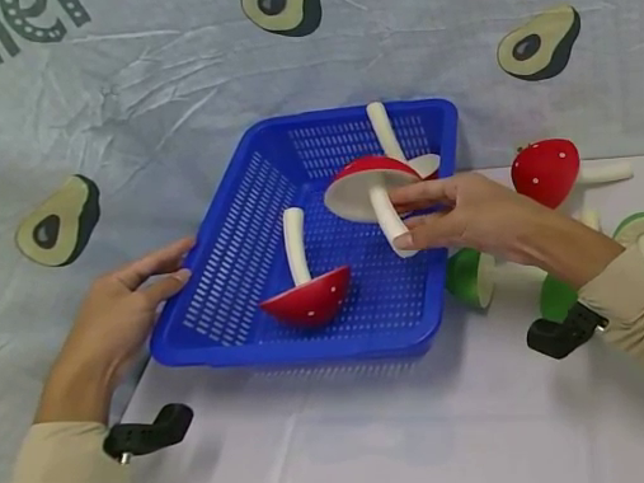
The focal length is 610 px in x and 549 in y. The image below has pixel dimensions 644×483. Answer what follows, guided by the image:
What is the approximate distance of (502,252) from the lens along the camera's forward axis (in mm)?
477

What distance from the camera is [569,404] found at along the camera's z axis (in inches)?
20.92

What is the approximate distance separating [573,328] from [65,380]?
39.3 centimetres

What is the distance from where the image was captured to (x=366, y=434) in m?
0.593

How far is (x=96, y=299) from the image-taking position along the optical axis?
0.600m

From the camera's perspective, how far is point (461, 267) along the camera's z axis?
0.596m

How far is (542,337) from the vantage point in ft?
1.472

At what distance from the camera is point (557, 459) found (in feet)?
1.675

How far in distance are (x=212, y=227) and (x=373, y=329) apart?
0.203 meters

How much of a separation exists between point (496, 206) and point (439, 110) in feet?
0.809

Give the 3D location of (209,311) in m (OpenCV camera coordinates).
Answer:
(-0.102, 0.072, 0.662)

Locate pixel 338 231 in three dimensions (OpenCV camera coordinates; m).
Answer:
(0.020, -0.013, 0.738)

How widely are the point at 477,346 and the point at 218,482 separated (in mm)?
265

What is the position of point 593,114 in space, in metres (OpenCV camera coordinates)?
(0.309, -0.161, 0.647)

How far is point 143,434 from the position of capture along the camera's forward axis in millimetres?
557

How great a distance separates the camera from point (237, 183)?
726mm

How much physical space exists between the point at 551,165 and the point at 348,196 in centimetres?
21.7

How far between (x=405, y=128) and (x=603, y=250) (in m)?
0.350
